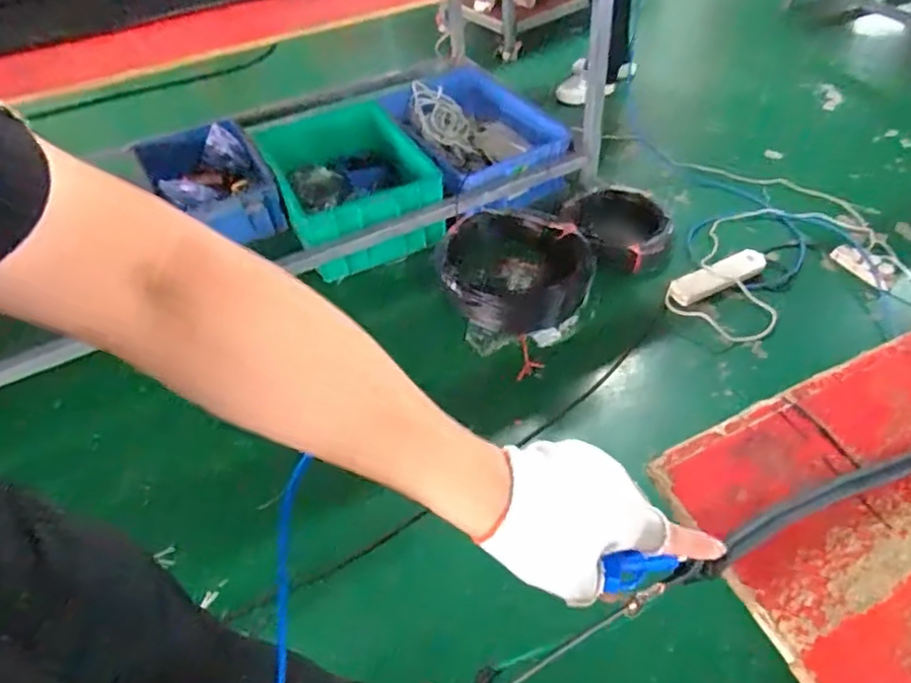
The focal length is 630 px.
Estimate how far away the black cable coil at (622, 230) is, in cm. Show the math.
Endpoints: (559, 218), (670, 218)
Physical size ≈ 32.5 cm
Size in the image = 670 − 559 = 111 px
Depth = focal length × physical size / size in the image = 630 × 32.5 / 111 = 184.5 cm
